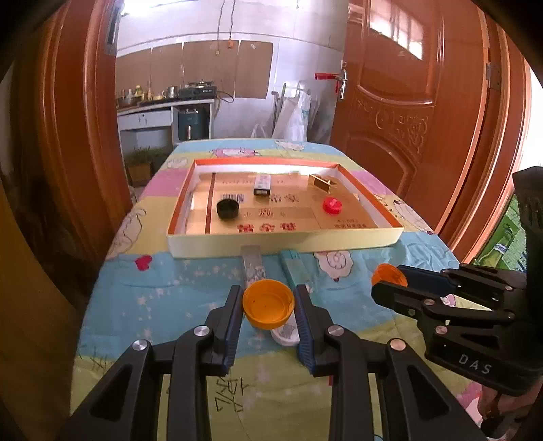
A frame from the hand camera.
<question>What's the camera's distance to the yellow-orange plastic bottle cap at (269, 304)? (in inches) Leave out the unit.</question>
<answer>4.6</answer>
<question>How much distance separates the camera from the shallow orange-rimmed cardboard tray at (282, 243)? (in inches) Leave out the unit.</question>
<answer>8.7</answer>
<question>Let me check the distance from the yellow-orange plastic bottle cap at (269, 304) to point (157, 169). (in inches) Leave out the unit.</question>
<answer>76.1</answer>
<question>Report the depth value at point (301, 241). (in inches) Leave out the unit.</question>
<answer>8.8</answer>
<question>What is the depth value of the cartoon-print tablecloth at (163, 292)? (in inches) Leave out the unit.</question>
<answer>6.8</answer>
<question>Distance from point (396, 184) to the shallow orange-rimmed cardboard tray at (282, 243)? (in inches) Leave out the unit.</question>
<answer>27.5</answer>
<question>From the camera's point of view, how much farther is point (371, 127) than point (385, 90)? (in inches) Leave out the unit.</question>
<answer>6.2</answer>
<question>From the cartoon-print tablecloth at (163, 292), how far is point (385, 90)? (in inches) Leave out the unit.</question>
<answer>38.4</answer>
